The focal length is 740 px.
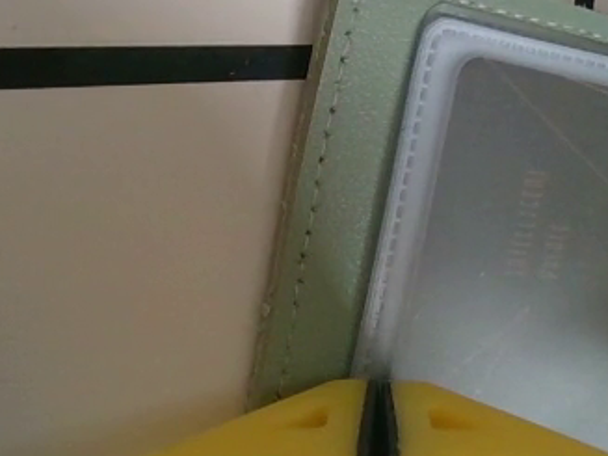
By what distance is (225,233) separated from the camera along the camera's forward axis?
0.086m

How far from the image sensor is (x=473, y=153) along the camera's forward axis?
0.094 m

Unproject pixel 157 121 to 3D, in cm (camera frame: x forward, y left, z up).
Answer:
(7.9, 1.6, 1.1)

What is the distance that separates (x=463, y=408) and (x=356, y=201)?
0.027 metres

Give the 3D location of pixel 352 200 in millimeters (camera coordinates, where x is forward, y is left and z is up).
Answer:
(90, -6, 4)

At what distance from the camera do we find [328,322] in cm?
9.4

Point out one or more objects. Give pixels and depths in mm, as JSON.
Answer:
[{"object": "greyish credit card", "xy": [558, 235], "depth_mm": 104}]

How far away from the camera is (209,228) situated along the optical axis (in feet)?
0.280

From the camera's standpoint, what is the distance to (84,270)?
0.081 m

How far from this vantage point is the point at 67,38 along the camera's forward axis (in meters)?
0.073

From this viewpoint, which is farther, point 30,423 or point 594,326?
point 594,326

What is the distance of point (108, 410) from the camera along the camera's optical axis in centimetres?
8.7

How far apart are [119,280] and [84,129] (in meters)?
0.017

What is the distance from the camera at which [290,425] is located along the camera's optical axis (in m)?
0.082

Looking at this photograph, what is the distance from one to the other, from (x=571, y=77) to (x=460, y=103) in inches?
0.74

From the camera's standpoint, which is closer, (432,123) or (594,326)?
(432,123)

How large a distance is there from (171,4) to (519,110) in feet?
0.155
